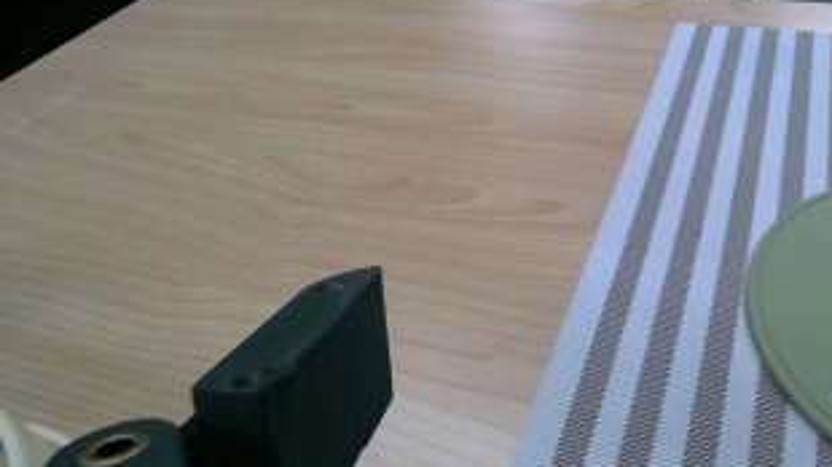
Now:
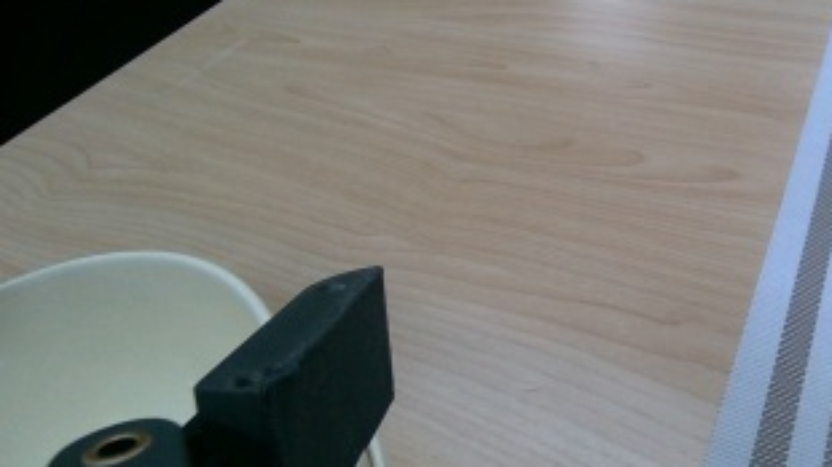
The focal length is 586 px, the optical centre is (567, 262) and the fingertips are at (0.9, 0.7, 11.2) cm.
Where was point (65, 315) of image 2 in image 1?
out of view
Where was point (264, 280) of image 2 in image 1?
[73, 341]
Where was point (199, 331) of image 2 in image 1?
out of view
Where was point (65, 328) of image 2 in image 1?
out of view
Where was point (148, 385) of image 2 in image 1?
out of view
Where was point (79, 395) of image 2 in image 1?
out of view
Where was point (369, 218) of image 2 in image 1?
[195, 269]
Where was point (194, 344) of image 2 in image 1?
out of view
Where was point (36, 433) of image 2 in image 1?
out of view
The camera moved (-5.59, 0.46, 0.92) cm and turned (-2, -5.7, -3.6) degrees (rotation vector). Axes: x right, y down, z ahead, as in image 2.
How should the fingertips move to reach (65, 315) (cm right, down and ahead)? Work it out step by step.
In image 1: out of view, so can't triangulate
Estimated depth: about 13.7 cm
Right of the camera: about -11.9 cm
Down from the camera: about 1.3 cm
From the fingertips = (right, down, depth) - fingertips = (-11.9, 1.3, 13.7) - (0.9, 0.7, 11.2) = (-12.8, 0.6, 2.5) cm
If I closed now, would that point be between the fingertips? no
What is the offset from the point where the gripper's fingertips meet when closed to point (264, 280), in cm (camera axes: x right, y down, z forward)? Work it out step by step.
In image 1: (73, 341)
Lens distortion: small
Corrected for the turn = (73, 341) rotated by (2, 5.7, 3.6) degrees = (164, 288)
Disparity in x = 164 - 264 = -100 px
Pixels from centre = 164 - 567 = -403 px
Depth = (focal length * move right - pixels from centre * move ahead) / disparity = (586 * (-5.59) - (-403) * 0.92) / (-100) = (-3275.74 - (-370.76)) / (-100) = -2904.98 / (-100) = 29.0 cm
Right of the camera: about -15.1 cm
Down from the camera: about 0.9 cm
From the fingertips = (right, down, depth) - fingertips = (-15.1, 0.9, 29.0) - (0.9, 0.7, 11.2) = (-16.0, 0.2, 17.8) cm
If I closed now, would that point be between the fingertips? no
